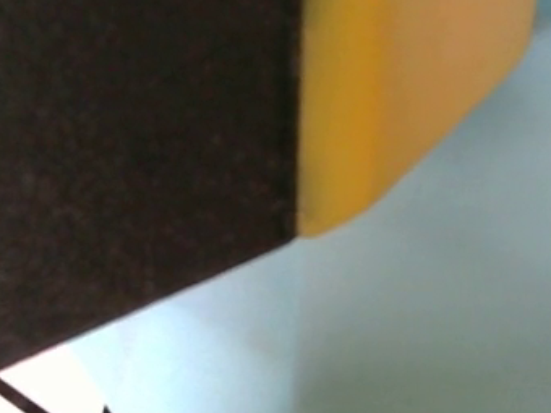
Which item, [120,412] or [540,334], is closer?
[540,334]

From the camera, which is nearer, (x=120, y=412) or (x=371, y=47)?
(x=371, y=47)

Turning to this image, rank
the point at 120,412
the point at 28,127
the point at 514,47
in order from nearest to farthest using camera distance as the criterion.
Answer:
the point at 28,127
the point at 514,47
the point at 120,412

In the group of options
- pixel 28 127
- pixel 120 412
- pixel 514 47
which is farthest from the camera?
pixel 120 412

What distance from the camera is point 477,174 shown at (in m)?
0.084

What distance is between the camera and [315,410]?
9.5 cm

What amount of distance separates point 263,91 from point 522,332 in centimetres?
5.9

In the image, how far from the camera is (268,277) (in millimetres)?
99

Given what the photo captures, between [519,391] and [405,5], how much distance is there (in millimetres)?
60

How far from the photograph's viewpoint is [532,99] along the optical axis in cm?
8.0

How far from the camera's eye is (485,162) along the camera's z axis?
8.3cm

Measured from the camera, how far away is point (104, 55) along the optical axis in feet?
0.111

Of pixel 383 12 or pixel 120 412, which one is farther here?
pixel 120 412

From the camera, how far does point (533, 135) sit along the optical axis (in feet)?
0.264

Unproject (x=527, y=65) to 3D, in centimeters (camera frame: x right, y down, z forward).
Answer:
(3.0, -1.7, 8.1)

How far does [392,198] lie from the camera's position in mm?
89

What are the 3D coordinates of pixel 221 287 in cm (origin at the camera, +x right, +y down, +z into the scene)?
(-0.9, 1.3, 10.3)

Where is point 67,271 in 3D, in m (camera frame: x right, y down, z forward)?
(-0.012, 0.004, 0.036)

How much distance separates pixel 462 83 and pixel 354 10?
0.018m

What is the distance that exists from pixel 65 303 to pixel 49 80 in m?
0.013

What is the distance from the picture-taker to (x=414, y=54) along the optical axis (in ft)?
0.137

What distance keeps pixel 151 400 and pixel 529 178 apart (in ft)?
0.236
